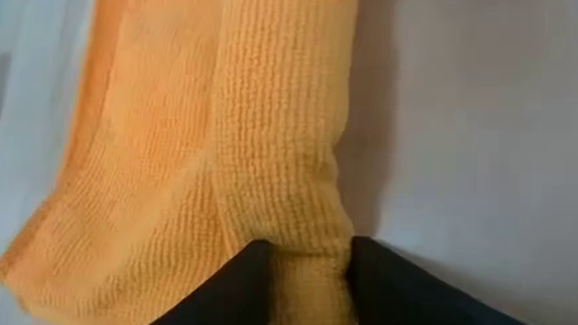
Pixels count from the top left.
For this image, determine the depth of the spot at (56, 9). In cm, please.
18.8cm
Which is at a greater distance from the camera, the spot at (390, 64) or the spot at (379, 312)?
The spot at (390, 64)
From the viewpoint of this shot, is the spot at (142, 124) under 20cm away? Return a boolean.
True
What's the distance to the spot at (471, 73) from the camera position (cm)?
9.8cm
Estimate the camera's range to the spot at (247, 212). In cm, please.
10.5cm
